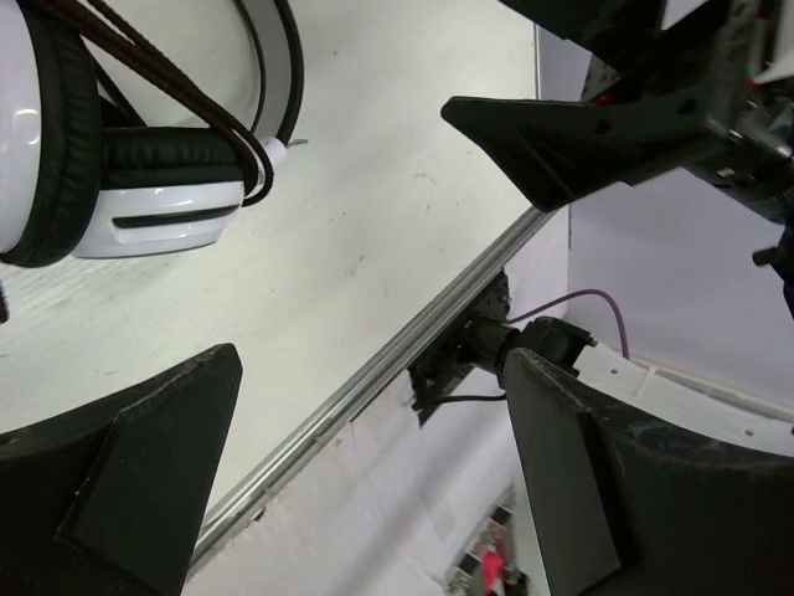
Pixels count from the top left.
Need the left-right offset of the black padded ear cup at <67, 186> wrt the fingertips. Report lengths in m. Count right as positive.
Answer:
-0.108
How far does the arm still need to advance before the fingertips are even with the black padded ear cup at <67, 186>? Report lengths in m.
Answer:
0.057
